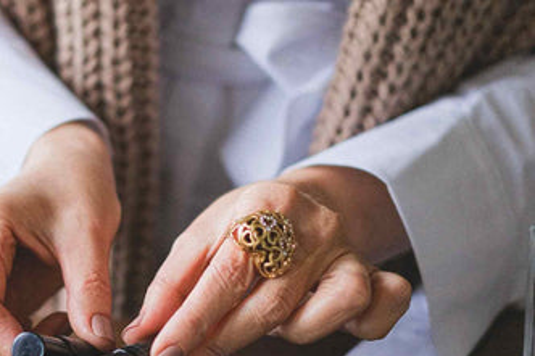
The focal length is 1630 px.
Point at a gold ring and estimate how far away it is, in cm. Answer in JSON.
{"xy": [266, 240], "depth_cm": 70.6}
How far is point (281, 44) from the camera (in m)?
0.919
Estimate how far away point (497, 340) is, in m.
0.862
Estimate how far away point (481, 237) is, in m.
0.831
